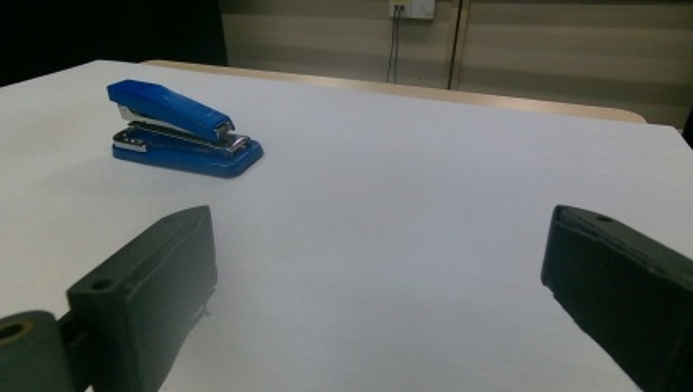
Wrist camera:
### Which one's nearer, the surface at [128, 374] or the surface at [672, 72]?
surface at [128, 374]

### So how far is the surface at [579, 59] from the surface at [672, 72] in cm?
27.5

### Along the viewing direction, how far away is the surface at [291, 100] in cm?
41.6

### What's the camera-distance offset of the surface at [579, 59] beyond the surface at [156, 268] in cm?
117.3

### Of the two, the surface at [262, 298] and the surface at [621, 270], which is closest to the camera?
surface at [621, 270]

### How far is the surface at [128, 374] from the surface at [621, 270] in cm?
9.3

